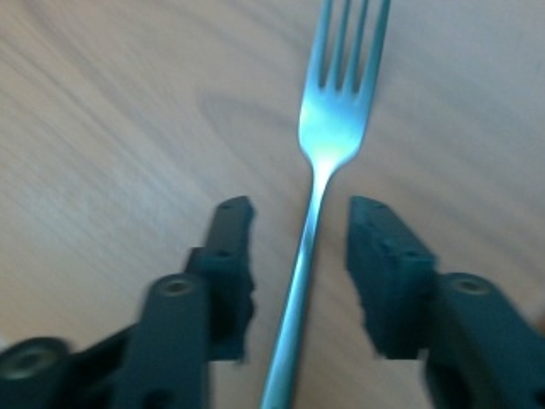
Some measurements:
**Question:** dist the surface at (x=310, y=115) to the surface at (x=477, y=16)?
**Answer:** Close to 2.5 inches.

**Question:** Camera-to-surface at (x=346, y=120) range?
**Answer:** Roughly 5.2 inches.

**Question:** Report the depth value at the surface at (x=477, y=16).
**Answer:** Roughly 4.9 inches from the viewpoint.

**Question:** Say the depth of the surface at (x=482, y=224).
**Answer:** Approximately 5.1 inches.

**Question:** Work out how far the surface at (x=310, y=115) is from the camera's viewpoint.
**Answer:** Estimated at 5.3 inches.

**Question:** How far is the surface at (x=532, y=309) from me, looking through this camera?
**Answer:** It's about 5.1 inches away.

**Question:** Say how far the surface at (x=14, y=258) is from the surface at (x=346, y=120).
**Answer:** I get 5.9 inches.

